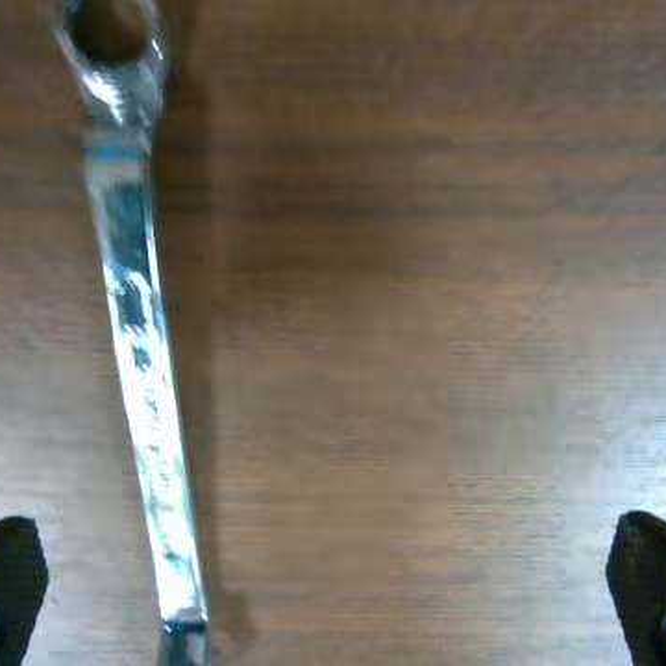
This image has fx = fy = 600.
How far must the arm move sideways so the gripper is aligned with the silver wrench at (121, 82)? It comes to 3.6 cm left.
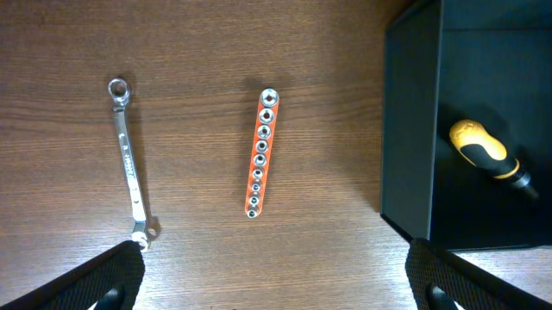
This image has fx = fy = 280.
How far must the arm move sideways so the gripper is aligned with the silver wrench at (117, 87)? It comes to 14.9 cm left.
